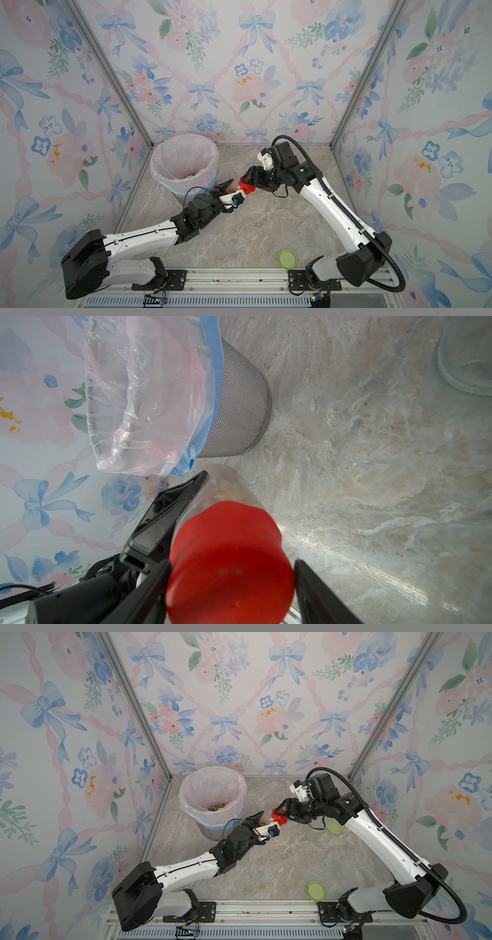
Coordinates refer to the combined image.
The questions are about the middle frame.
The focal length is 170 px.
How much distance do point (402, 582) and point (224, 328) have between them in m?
0.62

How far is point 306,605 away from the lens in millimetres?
79

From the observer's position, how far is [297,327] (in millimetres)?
341

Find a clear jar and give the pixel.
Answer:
[226, 488]

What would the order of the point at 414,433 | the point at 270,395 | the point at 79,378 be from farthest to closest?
1. the point at 79,378
2. the point at 270,395
3. the point at 414,433

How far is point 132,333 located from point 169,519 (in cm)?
15.7

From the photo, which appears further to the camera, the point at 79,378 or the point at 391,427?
the point at 79,378

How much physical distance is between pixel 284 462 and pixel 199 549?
1.052 ft

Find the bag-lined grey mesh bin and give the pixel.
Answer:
(240, 396)

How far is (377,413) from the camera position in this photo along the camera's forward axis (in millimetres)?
263

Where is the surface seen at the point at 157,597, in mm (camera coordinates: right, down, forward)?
(-34, 52, 75)

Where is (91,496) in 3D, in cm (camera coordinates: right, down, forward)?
(-48.0, 8.2, 57.7)

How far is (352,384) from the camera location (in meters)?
0.28

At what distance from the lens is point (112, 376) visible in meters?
0.34

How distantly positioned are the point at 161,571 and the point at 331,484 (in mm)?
306

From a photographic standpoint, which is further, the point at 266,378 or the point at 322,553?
the point at 266,378

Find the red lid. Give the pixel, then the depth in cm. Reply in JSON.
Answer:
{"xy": [228, 569], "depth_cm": 7.0}

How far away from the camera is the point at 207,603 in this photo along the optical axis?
0.230 ft

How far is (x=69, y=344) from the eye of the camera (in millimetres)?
483

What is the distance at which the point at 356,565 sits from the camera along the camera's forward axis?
28.5 centimetres
